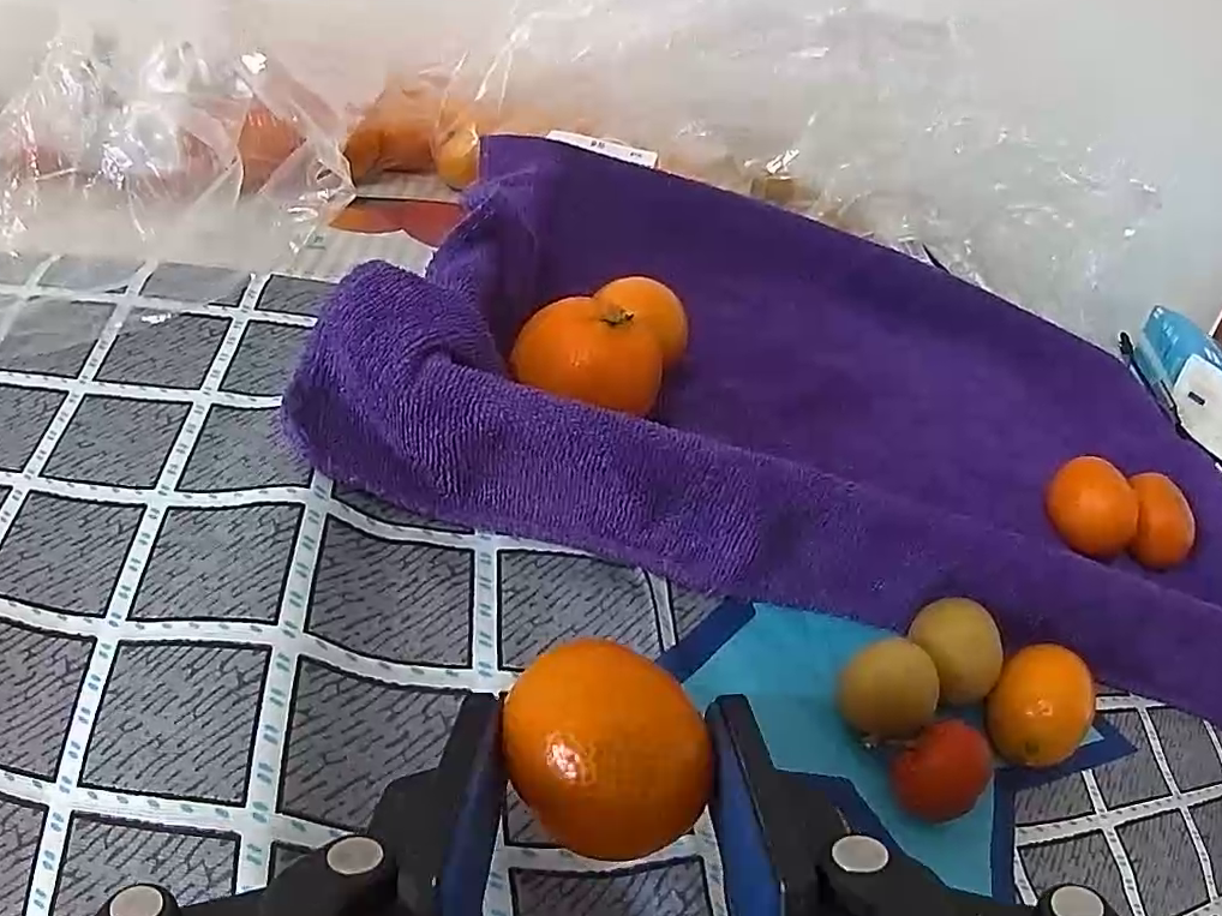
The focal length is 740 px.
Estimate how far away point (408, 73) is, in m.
0.338
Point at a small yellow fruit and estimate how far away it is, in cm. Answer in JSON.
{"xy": [959, 634], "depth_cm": 16.8}
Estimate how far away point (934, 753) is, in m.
0.146
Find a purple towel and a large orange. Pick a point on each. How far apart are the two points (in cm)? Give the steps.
Purple towel: pixel (858, 433), depth ≈ 25.2 cm
Large orange: pixel (592, 352), depth ≈ 18.7 cm
Gap across the image ≈ 9.4 cm
Depth gap = 25.2 - 18.7 = 6.5 cm
Straight-line distance = sqrt(gap across the image^2 + depth gap^2) = sqrt(9.4^2 + 6.5^2) = 11.4 cm
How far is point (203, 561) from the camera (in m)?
0.148
